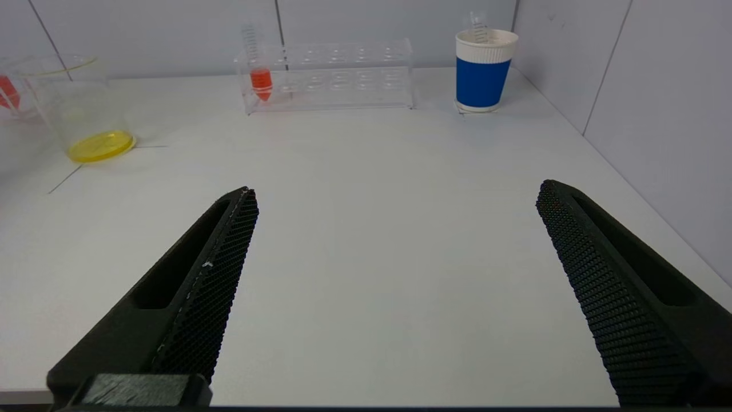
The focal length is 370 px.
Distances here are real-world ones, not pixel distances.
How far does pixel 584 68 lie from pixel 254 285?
0.440 metres

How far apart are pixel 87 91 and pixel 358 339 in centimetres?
39.7

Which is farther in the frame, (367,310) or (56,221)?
(56,221)

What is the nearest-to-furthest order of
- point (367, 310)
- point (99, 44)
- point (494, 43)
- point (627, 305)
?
point (627, 305) → point (367, 310) → point (494, 43) → point (99, 44)

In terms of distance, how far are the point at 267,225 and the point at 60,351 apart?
0.164 meters

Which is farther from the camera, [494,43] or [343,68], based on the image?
[343,68]

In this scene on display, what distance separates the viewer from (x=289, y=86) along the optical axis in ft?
1.779

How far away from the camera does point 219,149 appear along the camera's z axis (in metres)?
0.449

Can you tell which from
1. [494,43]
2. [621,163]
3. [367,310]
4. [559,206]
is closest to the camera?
[559,206]

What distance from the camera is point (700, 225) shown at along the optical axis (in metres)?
0.291

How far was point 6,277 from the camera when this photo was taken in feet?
0.969

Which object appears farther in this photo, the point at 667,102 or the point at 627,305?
the point at 667,102

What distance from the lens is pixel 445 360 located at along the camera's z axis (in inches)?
8.97

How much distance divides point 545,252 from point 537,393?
12.1 centimetres

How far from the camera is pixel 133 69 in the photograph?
26.44 inches

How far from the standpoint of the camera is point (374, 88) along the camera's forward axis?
21.30 inches

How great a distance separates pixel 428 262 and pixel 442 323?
0.055 meters

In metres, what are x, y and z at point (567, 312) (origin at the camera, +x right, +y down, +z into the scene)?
(0.136, 0.069, 0.253)

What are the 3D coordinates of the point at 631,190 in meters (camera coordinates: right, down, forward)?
(0.256, -0.020, 0.359)

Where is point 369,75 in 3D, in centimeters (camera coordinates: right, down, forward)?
(0.0, -20.8, 57.0)

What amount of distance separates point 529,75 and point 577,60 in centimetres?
14.4

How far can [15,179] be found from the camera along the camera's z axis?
1.348 feet

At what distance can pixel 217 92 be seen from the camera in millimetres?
600
